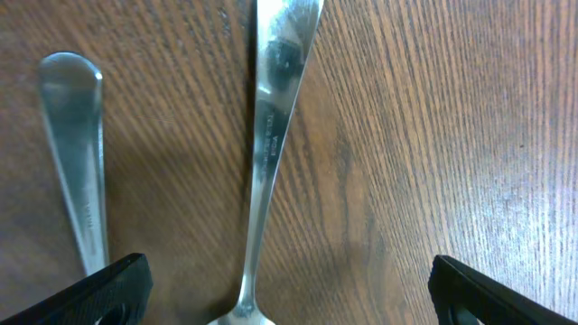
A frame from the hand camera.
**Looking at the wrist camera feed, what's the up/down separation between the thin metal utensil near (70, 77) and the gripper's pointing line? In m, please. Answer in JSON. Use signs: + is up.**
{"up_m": 0.057}

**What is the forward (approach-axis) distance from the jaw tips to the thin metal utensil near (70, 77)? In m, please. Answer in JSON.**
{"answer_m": 0.021}

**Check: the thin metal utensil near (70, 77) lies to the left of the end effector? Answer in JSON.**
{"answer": true}

